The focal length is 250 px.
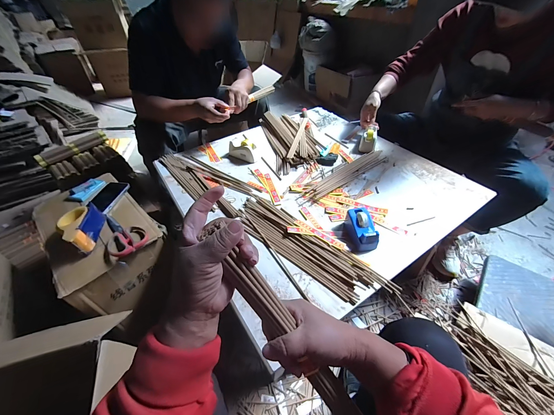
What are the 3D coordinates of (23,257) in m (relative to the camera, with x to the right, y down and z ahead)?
(-0.903, 0.178, 0.873)

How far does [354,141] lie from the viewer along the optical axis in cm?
93.9

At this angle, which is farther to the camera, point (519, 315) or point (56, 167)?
point (56, 167)

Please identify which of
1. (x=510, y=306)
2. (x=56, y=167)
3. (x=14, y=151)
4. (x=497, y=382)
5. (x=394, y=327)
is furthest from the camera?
(x=14, y=151)

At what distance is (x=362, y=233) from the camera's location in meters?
0.57

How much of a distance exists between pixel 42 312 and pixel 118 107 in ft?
6.86

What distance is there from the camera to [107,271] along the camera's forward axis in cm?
61.5

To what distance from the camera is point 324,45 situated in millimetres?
2112

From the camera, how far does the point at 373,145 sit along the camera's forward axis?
0.86m

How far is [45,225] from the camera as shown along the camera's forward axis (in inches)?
27.90

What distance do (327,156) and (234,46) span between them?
2.286ft

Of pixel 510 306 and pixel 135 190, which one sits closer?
pixel 510 306

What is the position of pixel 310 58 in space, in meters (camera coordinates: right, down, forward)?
(0.297, -1.333, 2.189)

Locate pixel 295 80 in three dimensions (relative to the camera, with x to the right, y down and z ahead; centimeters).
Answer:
(18.8, -126.0, 242.9)

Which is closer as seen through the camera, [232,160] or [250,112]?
[232,160]

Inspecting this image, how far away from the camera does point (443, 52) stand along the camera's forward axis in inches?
35.81

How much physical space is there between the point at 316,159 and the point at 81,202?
772 mm

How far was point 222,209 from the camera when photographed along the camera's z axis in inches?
27.23

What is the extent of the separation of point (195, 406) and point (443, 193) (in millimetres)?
772

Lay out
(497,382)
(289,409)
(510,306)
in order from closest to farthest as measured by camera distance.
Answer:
(497,382) → (289,409) → (510,306)

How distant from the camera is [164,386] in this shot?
0.22 metres

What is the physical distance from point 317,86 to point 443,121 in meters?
1.55

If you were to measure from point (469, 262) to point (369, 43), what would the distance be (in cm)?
175.5
